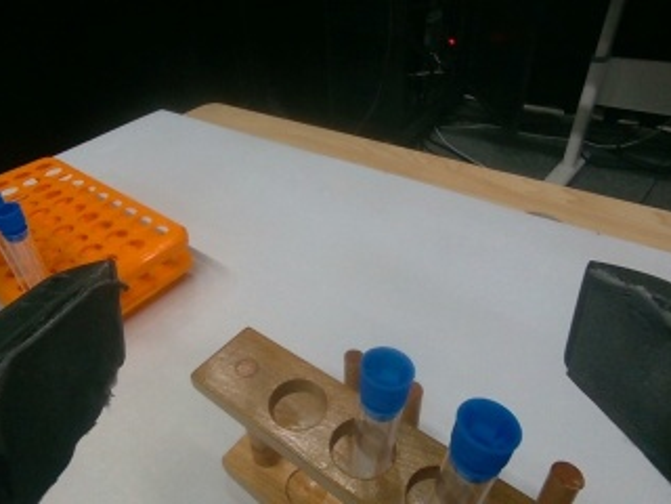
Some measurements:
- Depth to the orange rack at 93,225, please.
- 14.3 inches.
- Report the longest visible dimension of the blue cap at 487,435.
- 0.8 inches.
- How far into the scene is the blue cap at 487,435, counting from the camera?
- 4.7 inches.
